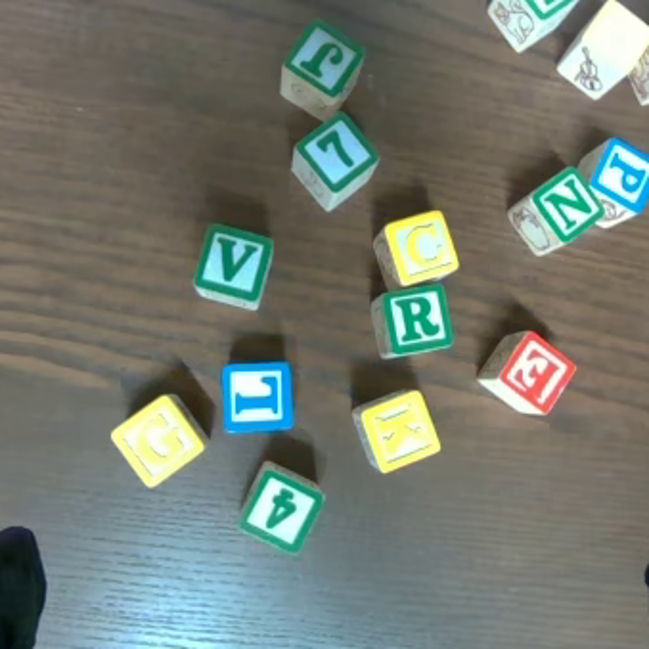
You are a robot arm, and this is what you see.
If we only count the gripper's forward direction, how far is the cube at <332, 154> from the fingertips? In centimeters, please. 22.8 cm
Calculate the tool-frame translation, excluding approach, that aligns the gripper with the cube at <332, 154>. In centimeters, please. Left: 0.4 cm, then up: 2.5 cm
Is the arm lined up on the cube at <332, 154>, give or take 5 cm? Yes
